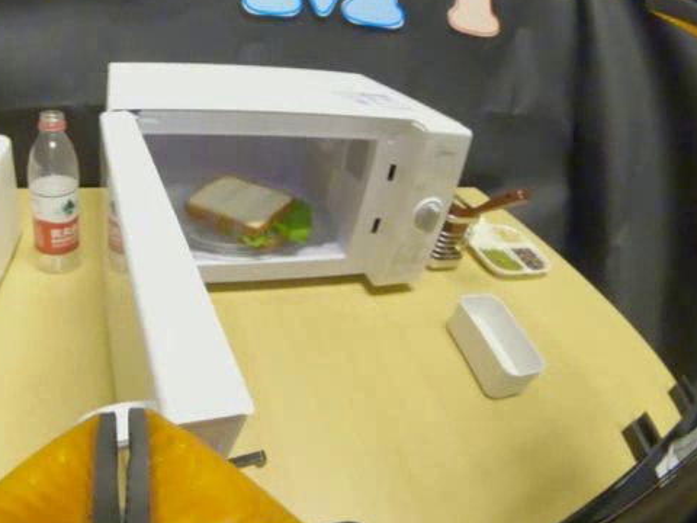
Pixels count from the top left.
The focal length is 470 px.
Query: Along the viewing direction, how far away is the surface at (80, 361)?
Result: 0.424 m.
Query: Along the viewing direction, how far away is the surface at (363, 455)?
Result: 0.443 m.
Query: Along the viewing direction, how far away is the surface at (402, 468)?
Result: 0.440 m.
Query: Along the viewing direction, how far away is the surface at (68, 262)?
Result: 0.531 m.
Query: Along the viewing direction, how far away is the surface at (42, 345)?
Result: 0.421 m.
